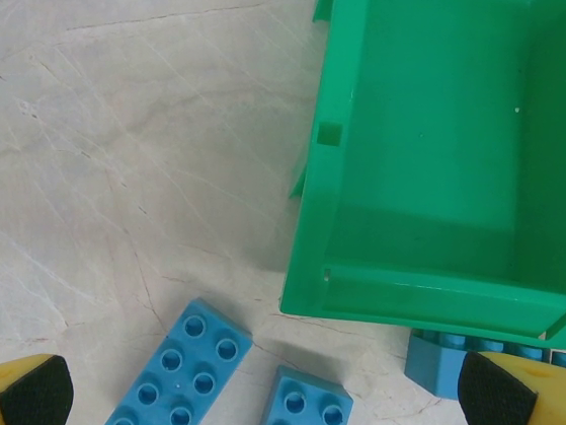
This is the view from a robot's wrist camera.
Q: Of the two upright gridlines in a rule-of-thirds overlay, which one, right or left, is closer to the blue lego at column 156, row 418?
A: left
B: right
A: A
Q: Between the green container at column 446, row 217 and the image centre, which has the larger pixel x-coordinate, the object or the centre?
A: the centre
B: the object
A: B
